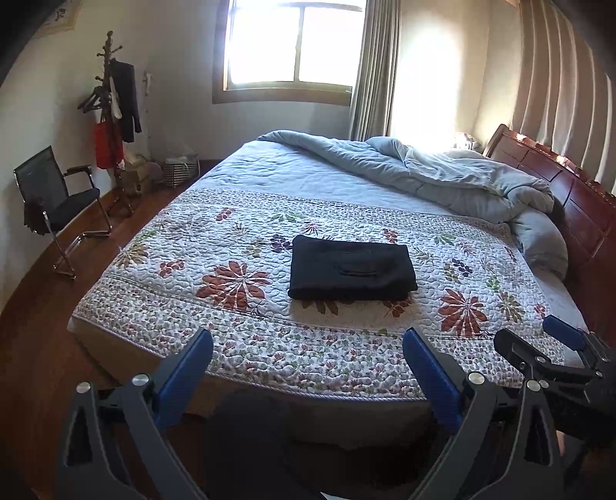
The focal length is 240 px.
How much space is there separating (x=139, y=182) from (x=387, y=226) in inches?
95.21

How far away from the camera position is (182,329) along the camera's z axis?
0.447 metres

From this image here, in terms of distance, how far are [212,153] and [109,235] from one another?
140.3cm

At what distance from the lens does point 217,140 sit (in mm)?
2182

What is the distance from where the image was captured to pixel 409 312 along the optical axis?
54.4 centimetres

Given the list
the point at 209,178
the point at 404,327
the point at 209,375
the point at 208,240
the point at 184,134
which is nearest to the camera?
the point at 209,375

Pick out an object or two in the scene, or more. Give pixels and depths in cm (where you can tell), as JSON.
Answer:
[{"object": "coat stand", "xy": [108, 112]}, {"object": "black chair", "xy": [58, 204]}, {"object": "rumpled grey duvet", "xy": [442, 172], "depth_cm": 104.0}, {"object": "wooden headboard", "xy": [577, 192]}, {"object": "bed", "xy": [246, 342], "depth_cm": 45.0}]

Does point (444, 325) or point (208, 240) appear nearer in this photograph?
point (444, 325)

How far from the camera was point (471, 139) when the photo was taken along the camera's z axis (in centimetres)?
162.0

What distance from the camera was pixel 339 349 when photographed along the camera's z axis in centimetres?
46.3

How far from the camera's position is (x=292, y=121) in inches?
80.65

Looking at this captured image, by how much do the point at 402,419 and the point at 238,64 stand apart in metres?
2.849

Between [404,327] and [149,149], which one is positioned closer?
[404,327]

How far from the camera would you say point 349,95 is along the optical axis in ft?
5.953

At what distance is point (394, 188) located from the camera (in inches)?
47.09

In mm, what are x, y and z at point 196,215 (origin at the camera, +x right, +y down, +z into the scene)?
(-419, -177, 813)

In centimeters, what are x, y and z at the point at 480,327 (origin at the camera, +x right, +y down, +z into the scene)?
(47.3, 18.1, 50.2)

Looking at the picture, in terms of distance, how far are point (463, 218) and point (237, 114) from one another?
2236mm
